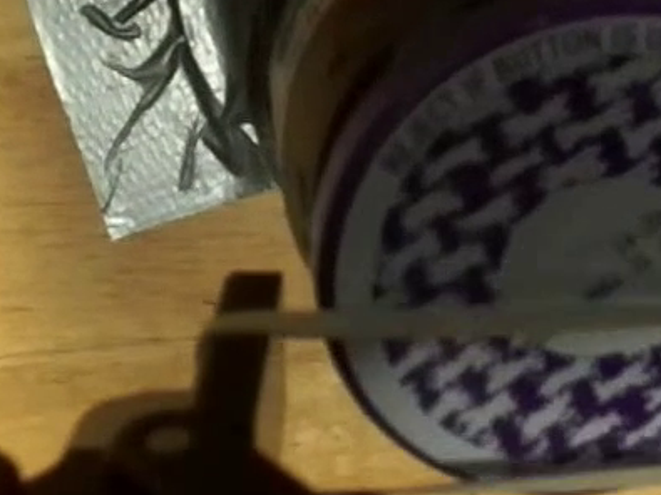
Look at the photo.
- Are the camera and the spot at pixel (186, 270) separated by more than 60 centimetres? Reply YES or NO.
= NO
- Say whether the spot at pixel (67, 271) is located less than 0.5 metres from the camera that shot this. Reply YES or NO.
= YES
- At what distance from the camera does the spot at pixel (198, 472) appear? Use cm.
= 11.2
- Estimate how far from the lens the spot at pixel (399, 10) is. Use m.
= 0.152
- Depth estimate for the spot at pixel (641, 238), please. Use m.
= 0.147
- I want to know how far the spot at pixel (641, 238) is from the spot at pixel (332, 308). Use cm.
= 3.8
